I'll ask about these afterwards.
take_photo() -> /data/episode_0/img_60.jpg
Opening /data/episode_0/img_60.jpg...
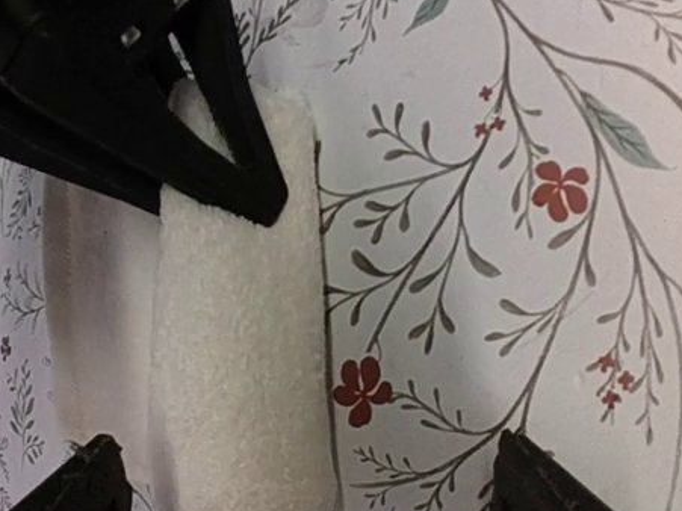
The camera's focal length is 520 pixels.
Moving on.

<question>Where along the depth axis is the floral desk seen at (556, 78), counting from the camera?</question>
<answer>12.7 cm</answer>
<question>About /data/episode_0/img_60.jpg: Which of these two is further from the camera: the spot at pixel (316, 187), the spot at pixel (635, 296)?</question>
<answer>the spot at pixel (316, 187)</answer>
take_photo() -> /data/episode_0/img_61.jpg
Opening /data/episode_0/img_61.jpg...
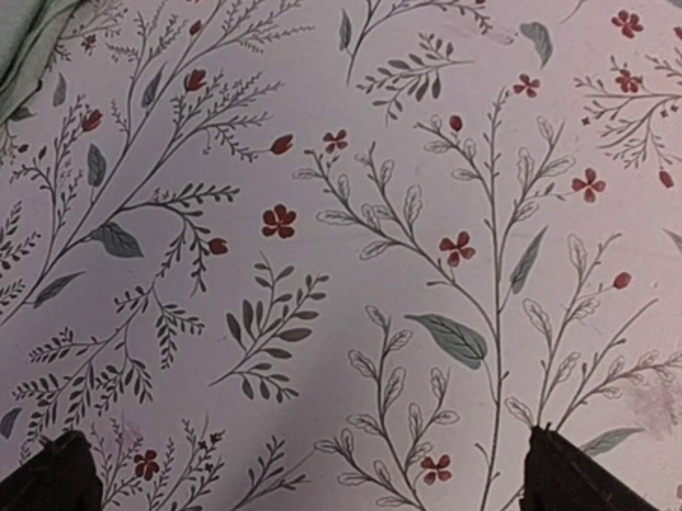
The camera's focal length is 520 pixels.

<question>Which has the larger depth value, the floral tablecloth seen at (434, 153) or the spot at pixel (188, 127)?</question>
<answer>the spot at pixel (188, 127)</answer>
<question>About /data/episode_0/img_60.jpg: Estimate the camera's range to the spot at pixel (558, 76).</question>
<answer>12.7 cm</answer>
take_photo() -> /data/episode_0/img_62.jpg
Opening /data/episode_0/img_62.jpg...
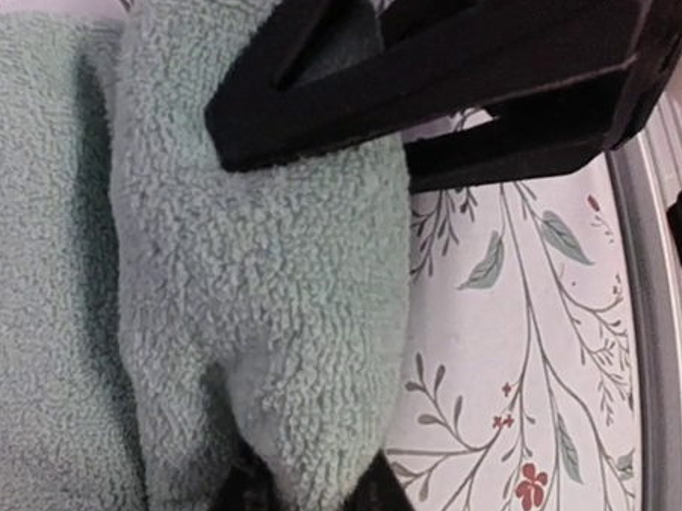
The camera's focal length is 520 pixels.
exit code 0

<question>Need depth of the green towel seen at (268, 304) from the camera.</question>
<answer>8.5 cm</answer>
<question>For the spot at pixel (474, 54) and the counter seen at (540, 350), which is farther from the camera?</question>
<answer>the counter seen at (540, 350)</answer>
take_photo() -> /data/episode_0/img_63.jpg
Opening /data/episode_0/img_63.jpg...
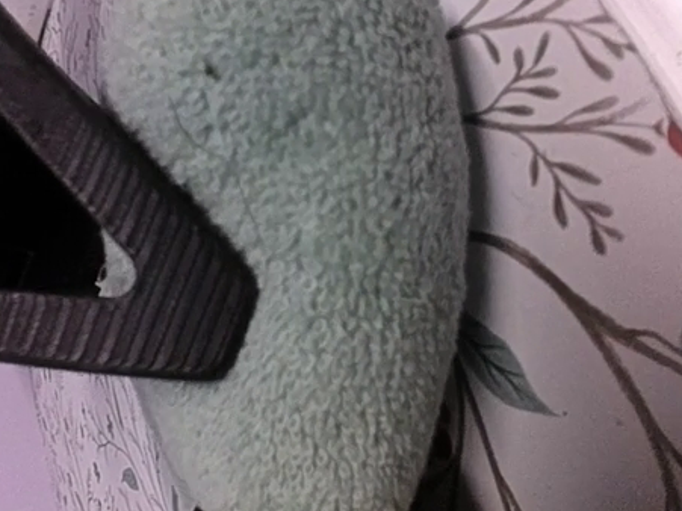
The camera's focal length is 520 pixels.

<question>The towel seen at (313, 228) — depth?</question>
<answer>5.7 cm</answer>
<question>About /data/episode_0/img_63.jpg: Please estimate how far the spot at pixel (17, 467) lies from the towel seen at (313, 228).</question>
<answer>67.3 cm</answer>
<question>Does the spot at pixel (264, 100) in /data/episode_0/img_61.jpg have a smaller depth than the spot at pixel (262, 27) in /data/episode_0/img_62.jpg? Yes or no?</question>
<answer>no</answer>
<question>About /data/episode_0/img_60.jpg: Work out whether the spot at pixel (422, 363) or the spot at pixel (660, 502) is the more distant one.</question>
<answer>the spot at pixel (422, 363)</answer>
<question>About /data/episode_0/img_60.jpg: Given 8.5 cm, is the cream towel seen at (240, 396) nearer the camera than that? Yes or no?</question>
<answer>no</answer>
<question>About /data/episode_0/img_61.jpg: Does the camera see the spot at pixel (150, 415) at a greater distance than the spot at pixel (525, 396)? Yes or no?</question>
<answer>yes</answer>
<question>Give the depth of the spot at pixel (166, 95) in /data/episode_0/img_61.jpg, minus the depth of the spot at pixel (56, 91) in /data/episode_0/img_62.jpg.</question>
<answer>16.2 cm</answer>
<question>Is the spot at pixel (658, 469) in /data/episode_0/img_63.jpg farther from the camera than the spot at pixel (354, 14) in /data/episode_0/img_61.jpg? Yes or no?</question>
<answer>no</answer>
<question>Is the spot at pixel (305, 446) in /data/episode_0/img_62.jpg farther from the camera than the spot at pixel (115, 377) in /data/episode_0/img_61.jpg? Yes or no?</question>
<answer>no</answer>
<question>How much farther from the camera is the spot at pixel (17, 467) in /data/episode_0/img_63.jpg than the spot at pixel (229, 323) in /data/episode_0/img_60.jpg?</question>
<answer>39.8 cm</answer>
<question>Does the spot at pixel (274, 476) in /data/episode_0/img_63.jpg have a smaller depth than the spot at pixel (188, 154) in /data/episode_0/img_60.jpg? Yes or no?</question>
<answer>yes</answer>
